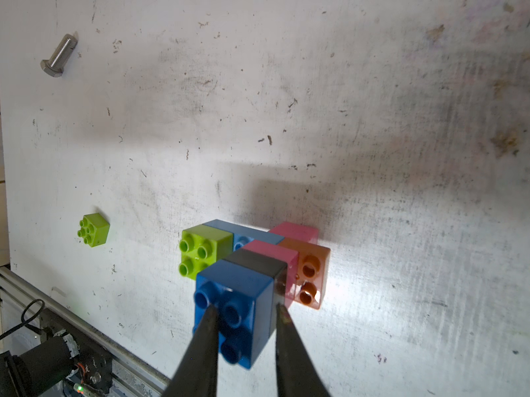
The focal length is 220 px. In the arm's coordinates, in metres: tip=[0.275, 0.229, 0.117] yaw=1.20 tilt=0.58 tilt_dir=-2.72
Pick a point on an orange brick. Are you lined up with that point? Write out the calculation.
Orange brick: at (312, 271)
Going straight down, the gripper lands at: (249, 319)
Offset right in the image: about 0.016 m
Offset up in the image: about -0.001 m
Image right, in the arm's axes = (cos(yaw), sin(yaw)) = (cos(1.20), sin(1.20)) = (0.362, 0.932)
Image up, in the arm's axes = (-sin(yaw), cos(yaw)) = (-0.932, 0.362)
Move = offset right * image right + offset up * image up = 0.016 * (0.362, 0.932) + (-0.001) * (-0.932, 0.362) = (0.007, 0.015) m
Target = tip + move = (0.275, 0.229) + (0.007, 0.015) = (0.282, 0.244) m
Length of the move = sqrt(0.007^2 + 0.015^2) = 0.017 m
Lined up (within 0.02 m)? 0.017 < 0.02, so yes
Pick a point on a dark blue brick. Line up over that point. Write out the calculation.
Dark blue brick: at (234, 299)
Going straight down, the gripper lands at: (249, 319)
Offset right in the image: about -0.007 m
Offset up in the image: about 0.007 m
Image right, in the arm's axes = (cos(yaw), sin(yaw)) = (cos(1.20), sin(1.20)) = (0.362, 0.932)
Image up, in the arm's axes = (-sin(yaw), cos(yaw)) = (-0.932, 0.362)
Move = offset right * image right + offset up * image up = -0.007 * (0.362, 0.932) + 0.007 * (-0.932, 0.362) = (-0.009, -0.004) m
Target = tip + move = (0.275, 0.229) + (-0.009, -0.004) = (0.266, 0.225) m
Length of the move = sqrt((-0.009)^2 + (-0.004)^2) = 0.010 m
Lined up before moving (within 0.02 m)? 0.010 < 0.02, so yes
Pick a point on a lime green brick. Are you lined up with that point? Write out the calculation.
Lime green brick: at (204, 240)
Going straight down, the gripper lands at: (249, 319)
Offset right in the image: about -0.063 m
Offset up in the image: about 0.012 m
Image right, in the arm's axes = (cos(yaw), sin(yaw)) = (cos(1.20), sin(1.20)) = (0.362, 0.932)
Image up, in the arm's axes = (-sin(yaw), cos(yaw)) = (-0.932, 0.362)
Move = offset right * image right + offset up * image up = -0.063 * (0.362, 0.932) + 0.012 * (-0.932, 0.362) = (-0.034, -0.054) m
Target = tip + move = (0.275, 0.229) + (-0.034, -0.054) = (0.241, 0.175) m
Length of the move = sqrt((-0.034)^2 + (-0.054)^2) = 0.064 m
Lined up (within 0.02 m)? 0.064 >= 0.02, so no
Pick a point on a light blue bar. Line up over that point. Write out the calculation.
Light blue bar: at (240, 230)
Going straight down, the gripper lands at: (249, 319)
Offset right in the image: about -0.046 m
Offset up in the image: about 0.015 m
Image right, in the arm's axes = (cos(yaw), sin(yaw)) = (cos(1.20), sin(1.20)) = (0.362, 0.932)
Image up, in the arm's axes = (-sin(yaw), cos(yaw)) = (-0.932, 0.362)
Move = offset right * image right + offset up * image up = -0.046 * (0.362, 0.932) + 0.015 * (-0.932, 0.362) = (-0.031, -0.037) m
Target = tip + move = (0.275, 0.229) + (-0.031, -0.037) = (0.244, 0.192) m
Length of the move = sqrt((-0.031)^2 + (-0.037)^2) = 0.048 m
Lined up before moving (within 0.02 m)? 0.048 >= 0.02, so no
